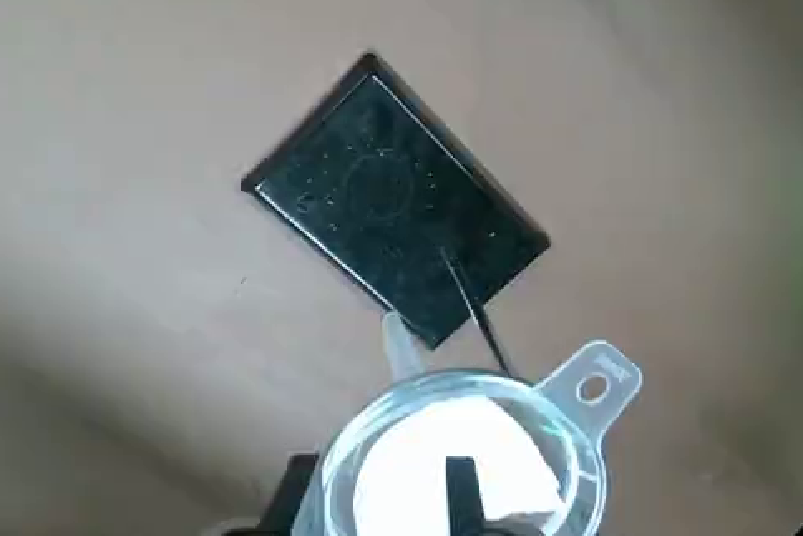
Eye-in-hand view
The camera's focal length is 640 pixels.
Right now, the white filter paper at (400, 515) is 2.7 cm from the gripper tips.
